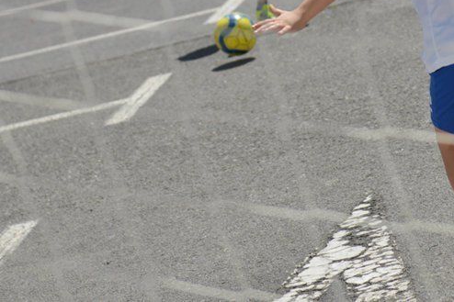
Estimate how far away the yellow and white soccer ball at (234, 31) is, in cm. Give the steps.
Endpoints: (213, 33), (255, 33)
True size ≈ 25.8 cm
Size in the image = 255 − 213 = 42 px
Focal length ≈ 2260 px
Depth = focal length × true size / size in the image = 2260 × 25.8 / 42 = 1388.3 cm
